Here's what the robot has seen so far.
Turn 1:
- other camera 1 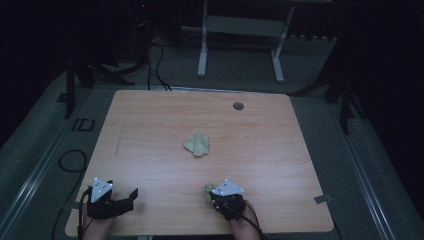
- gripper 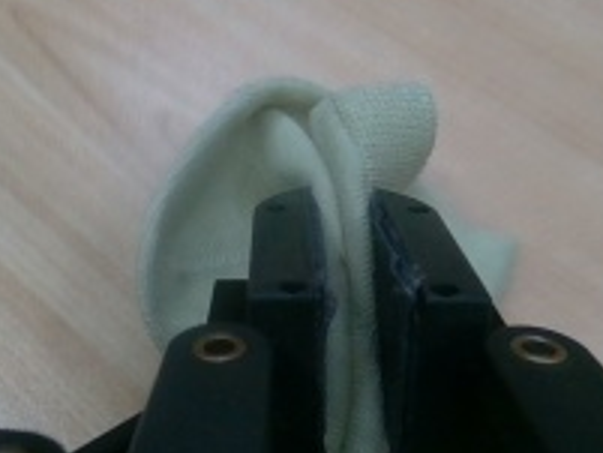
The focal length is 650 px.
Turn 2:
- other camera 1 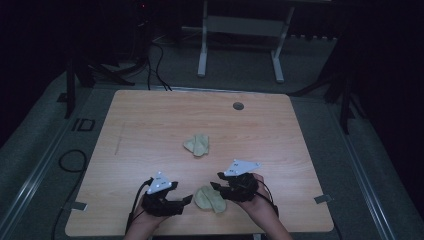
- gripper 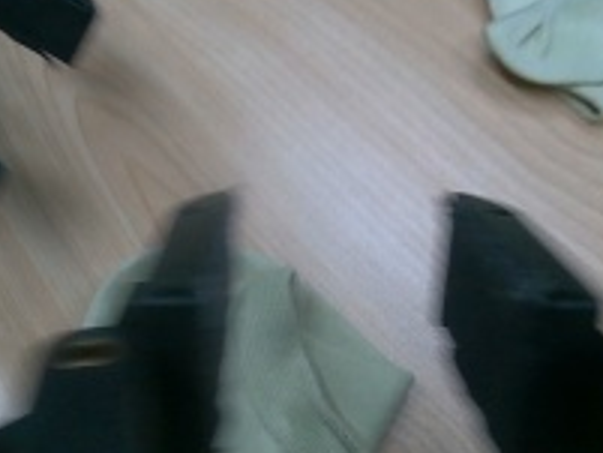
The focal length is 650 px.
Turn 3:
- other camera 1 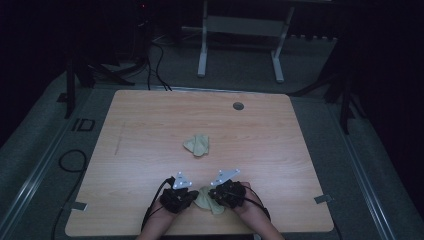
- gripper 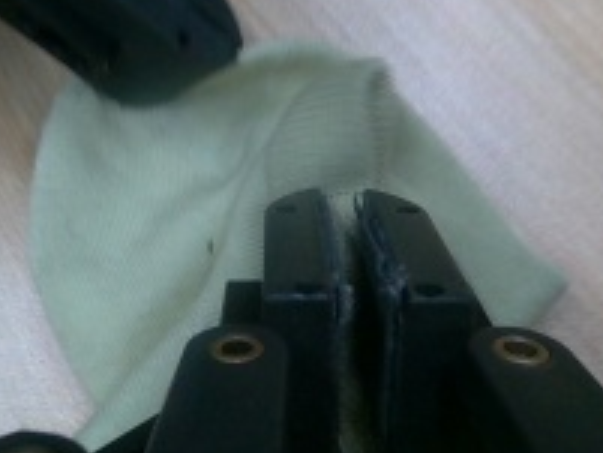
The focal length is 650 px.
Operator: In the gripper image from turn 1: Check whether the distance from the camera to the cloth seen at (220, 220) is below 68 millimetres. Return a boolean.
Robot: false
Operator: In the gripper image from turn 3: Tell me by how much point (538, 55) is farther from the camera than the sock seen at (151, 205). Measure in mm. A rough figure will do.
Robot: The depth of point (538, 55) exceeds that of the sock seen at (151, 205) by 38 millimetres.
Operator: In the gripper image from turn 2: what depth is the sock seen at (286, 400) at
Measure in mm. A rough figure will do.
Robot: As far as I can tell, the sock seen at (286, 400) is 187 millimetres from the camera.
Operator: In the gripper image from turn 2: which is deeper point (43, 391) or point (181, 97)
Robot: Of the two, point (43, 391) and point (181, 97), the farther is point (181, 97).
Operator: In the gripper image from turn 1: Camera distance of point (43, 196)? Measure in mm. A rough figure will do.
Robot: As far as I can tell, point (43, 196) is 132 millimetres from the camera.
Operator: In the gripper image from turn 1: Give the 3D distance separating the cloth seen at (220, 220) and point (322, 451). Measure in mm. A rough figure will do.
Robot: The actual distance between the cloth seen at (220, 220) and point (322, 451) is close to 46 millimetres.
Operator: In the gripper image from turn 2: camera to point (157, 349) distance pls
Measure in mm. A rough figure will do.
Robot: In camera coordinates, point (157, 349) has a depth of 68 millimetres.
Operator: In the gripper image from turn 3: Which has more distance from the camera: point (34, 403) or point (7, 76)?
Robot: From the camera's viewpoint, the farther of point (7, 76) and point (34, 403) is point (7, 76).
